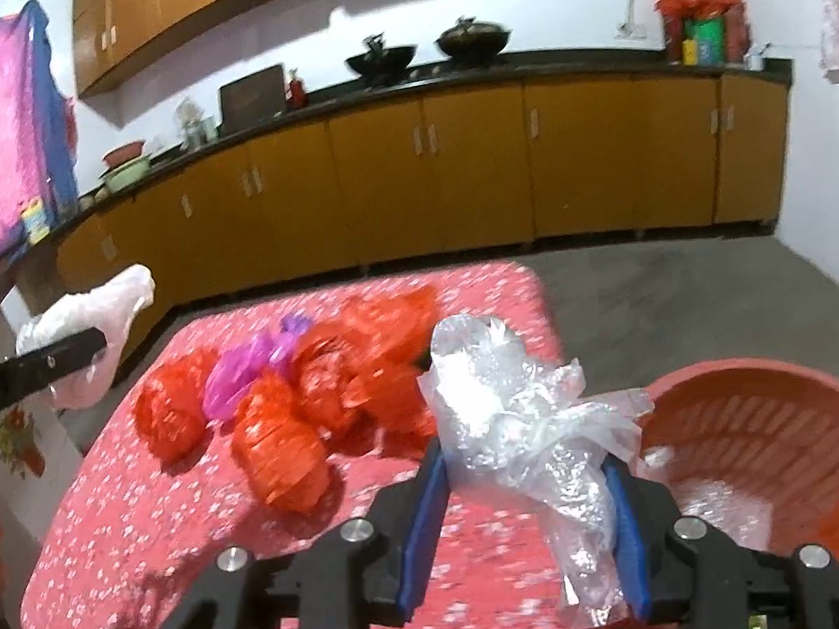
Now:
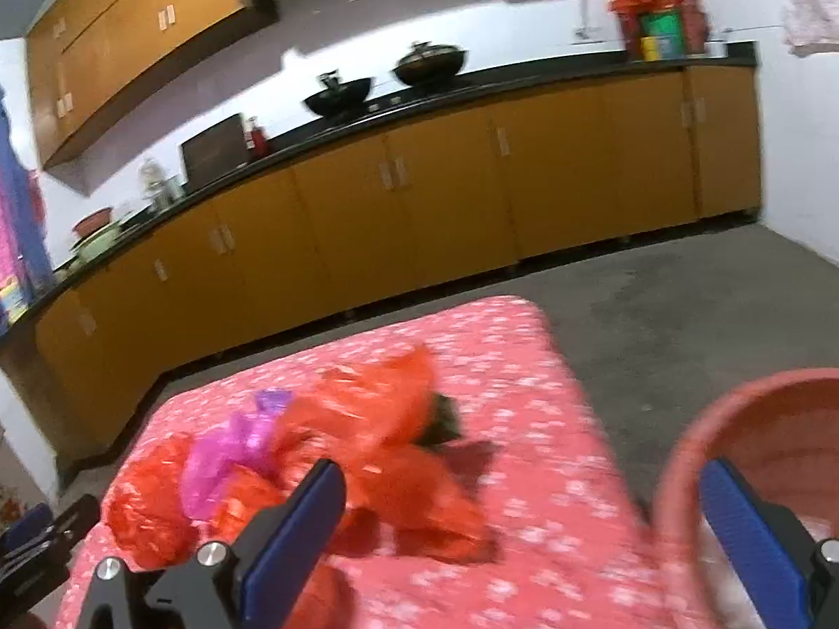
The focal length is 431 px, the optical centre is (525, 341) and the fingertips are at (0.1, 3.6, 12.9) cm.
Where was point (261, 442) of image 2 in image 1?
[283, 355]
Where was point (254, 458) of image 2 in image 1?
[275, 368]
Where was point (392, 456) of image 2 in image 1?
[395, 370]
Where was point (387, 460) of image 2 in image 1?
[391, 373]
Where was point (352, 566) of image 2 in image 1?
[347, 463]
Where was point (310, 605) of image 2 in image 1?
[308, 483]
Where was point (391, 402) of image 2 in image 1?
[401, 325]
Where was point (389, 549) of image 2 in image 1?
[379, 451]
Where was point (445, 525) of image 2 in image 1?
[428, 431]
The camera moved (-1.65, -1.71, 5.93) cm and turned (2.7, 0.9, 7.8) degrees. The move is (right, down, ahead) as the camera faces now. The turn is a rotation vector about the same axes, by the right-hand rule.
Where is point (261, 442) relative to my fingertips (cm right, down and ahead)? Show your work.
Same point in image 1: (283, 355)
Lens distortion: too large to triangulate
Depth ≈ 27.1 cm
Right of the camera ≈ -19.7 cm
Down from the camera ≈ 7.6 cm
Offset = (right, down, depth) - fingertips = (-19.7, 7.6, 27.1) - (0.1, 3.6, 12.9) = (-19.8, 4.0, 14.2) cm
Would closing now pinch that exact spot? no
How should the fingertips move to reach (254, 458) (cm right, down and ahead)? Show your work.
Same point in image 1: (275, 368)
Lens distortion: too large to triangulate
Depth ≈ 27.0 cm
Right of the camera ≈ -20.5 cm
Down from the camera ≈ 8.9 cm
Offset = (right, down, depth) - fingertips = (-20.5, 8.9, 27.0) - (0.1, 3.6, 12.9) = (-20.6, 5.3, 14.1) cm
Would closing now pinch that exact spot? no
